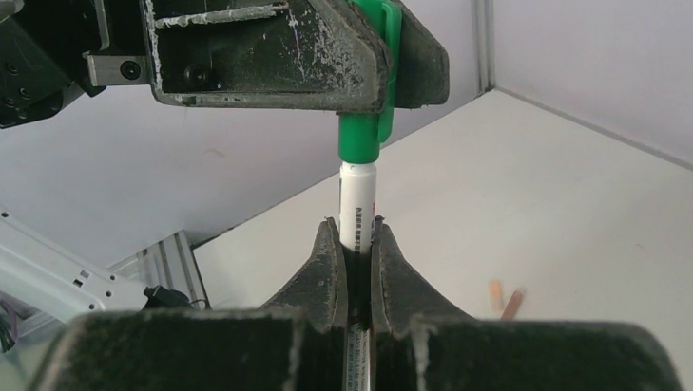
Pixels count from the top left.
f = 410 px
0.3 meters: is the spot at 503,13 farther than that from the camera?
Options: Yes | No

Yes

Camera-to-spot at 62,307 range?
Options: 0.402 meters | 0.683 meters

0.402 meters

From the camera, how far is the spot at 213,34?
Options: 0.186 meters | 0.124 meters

0.124 meters

